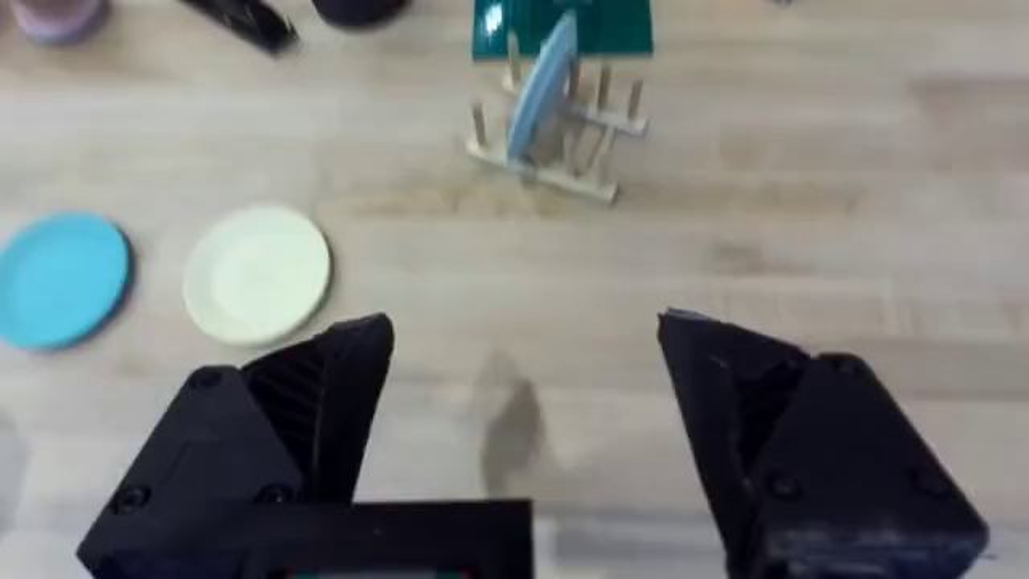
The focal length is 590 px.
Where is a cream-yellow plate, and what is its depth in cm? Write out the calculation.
Pixel: (259, 272)
Edge pixels: (202, 330), (312, 220)
Span in pixels = √((312 − 202)² + (330 − 220)²) = 156 px
Physical span ≈ 11.7 cm
Distance = focal length × physical span / span in pixels = 590 × 11.7 / 156 = 44.2 cm
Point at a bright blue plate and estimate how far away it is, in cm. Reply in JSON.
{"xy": [63, 279], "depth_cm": 46.7}
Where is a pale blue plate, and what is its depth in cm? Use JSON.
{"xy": [542, 87], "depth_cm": 38.7}
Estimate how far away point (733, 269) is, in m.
0.449
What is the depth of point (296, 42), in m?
0.543
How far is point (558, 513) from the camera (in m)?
0.399
